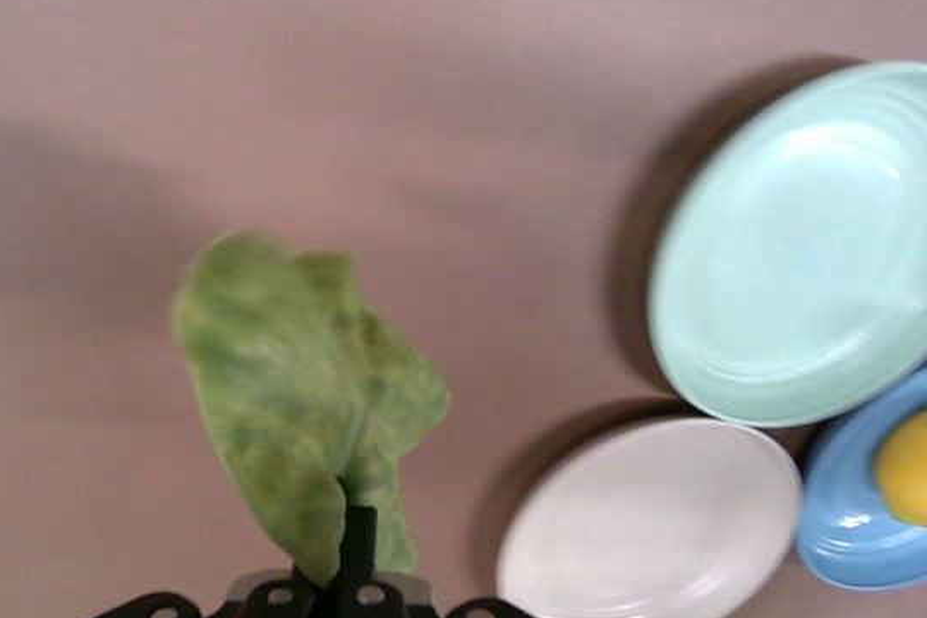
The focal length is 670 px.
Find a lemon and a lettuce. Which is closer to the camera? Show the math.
Lemon: at (902, 459), depth ≈ 40.9 cm
Lettuce: at (318, 395), depth ≈ 17.0 cm
Depths: 17.0 < 40.9
Closer to the camera: lettuce
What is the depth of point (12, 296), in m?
0.304
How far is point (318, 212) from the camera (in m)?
0.312
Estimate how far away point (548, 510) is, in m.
0.401
